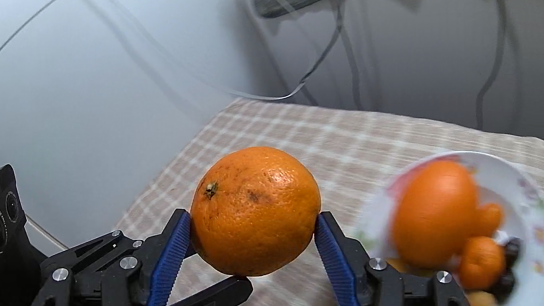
### For a two-finger grasp, how wide is the orange located at <255, 205>?
Roughly 62 mm.

### What distance separates the orange located at <255, 205> from the camera?
Roughly 101 mm.

